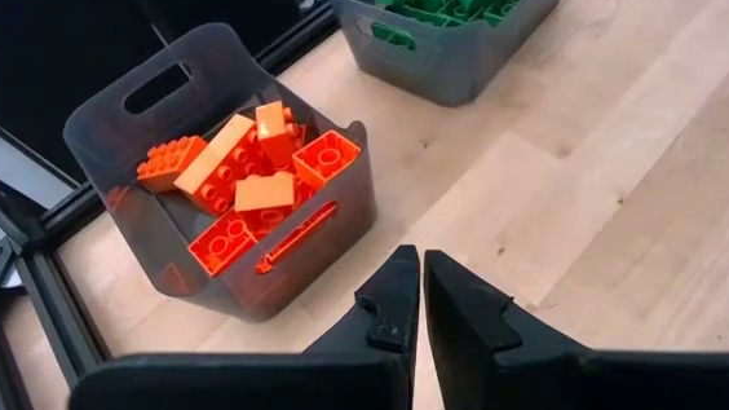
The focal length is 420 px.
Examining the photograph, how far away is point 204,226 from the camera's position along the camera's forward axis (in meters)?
0.326

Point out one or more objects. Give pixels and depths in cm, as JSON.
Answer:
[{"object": "orange bin", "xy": [131, 118], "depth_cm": 32.7}]

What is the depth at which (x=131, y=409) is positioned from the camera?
37 millimetres

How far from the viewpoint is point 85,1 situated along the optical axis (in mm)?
1140

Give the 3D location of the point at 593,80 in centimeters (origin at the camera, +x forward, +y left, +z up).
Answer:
(31.8, -17.9, 9.7)

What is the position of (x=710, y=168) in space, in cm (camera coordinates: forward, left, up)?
(26.0, -22.4, 2.3)

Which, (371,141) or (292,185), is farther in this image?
(371,141)

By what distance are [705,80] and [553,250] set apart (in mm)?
182

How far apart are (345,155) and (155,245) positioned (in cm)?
13.9

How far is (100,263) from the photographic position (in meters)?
0.333

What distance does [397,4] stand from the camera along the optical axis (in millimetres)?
365

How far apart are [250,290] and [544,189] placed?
0.200m

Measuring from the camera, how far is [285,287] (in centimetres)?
26.2

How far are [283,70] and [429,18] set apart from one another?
0.476 feet

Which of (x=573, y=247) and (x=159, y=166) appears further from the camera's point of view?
(x=159, y=166)

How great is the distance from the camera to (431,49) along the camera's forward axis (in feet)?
0.981

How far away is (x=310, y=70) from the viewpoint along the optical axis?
39.5cm

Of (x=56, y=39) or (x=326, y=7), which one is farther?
(x=56, y=39)
